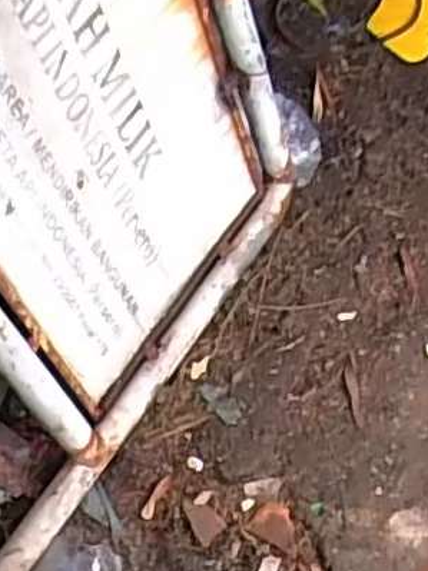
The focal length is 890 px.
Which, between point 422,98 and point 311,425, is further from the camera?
point 422,98

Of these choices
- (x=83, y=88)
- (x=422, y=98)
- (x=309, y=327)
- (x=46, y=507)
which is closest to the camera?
(x=83, y=88)

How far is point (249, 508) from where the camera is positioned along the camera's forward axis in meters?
1.393

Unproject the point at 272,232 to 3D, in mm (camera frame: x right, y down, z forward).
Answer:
(105, -90, 1608)

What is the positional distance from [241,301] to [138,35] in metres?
0.497

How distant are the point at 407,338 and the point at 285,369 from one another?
0.222m

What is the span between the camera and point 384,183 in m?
1.695

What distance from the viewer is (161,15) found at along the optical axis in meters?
1.263

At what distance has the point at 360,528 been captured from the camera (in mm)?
1363

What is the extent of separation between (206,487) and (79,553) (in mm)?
227

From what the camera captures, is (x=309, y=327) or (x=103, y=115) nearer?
(x=103, y=115)

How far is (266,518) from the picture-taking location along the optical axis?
138.3 centimetres

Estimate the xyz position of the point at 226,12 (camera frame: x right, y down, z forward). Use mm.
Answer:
(20, -386, 1361)

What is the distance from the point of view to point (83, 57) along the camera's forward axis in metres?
1.192

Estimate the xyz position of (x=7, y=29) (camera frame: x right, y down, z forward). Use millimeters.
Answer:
(-234, -286, 1086)

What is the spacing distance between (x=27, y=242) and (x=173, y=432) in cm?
42.5

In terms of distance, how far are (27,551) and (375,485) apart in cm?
55.8

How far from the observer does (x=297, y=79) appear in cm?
177.4

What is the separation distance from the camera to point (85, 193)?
1.263m

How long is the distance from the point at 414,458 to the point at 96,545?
534 mm

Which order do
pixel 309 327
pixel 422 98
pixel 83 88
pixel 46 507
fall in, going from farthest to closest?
pixel 422 98 > pixel 309 327 > pixel 46 507 > pixel 83 88

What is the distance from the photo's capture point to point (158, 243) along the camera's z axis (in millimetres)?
1409

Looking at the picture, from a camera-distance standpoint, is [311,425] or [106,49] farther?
[311,425]
